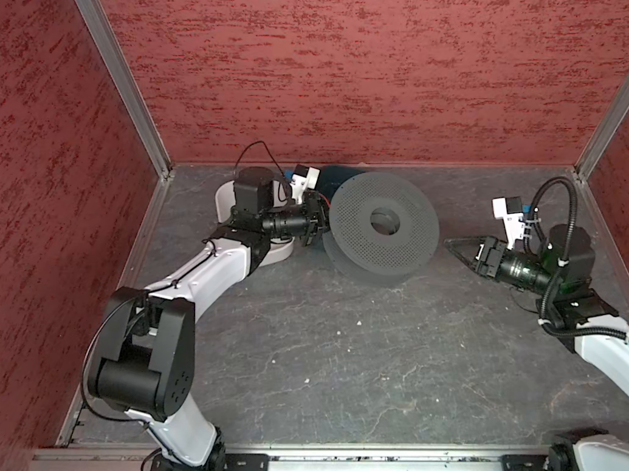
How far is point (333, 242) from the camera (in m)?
0.725
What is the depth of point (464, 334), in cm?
93.1
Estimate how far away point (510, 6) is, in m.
0.908
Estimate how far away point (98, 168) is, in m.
0.969
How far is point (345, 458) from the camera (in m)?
0.794
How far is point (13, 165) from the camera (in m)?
0.728
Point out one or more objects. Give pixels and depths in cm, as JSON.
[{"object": "black cable spool", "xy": [381, 235], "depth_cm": 74.4}]
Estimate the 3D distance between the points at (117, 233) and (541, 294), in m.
0.940
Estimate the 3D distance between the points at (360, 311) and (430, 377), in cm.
19.9
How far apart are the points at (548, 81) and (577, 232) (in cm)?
55.1
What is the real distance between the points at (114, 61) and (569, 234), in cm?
99.7
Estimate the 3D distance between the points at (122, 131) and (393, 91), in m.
0.669
